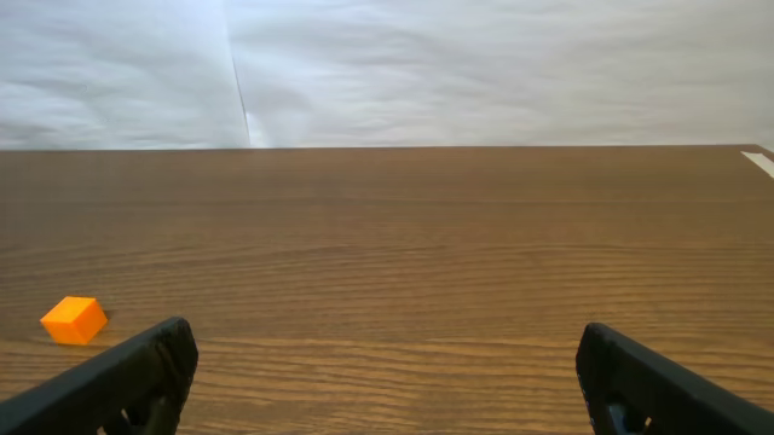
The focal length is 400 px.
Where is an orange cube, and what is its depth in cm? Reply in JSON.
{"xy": [74, 320], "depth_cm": 30.5}
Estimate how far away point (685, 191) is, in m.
0.507
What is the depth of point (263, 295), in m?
0.362
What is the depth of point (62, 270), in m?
0.397
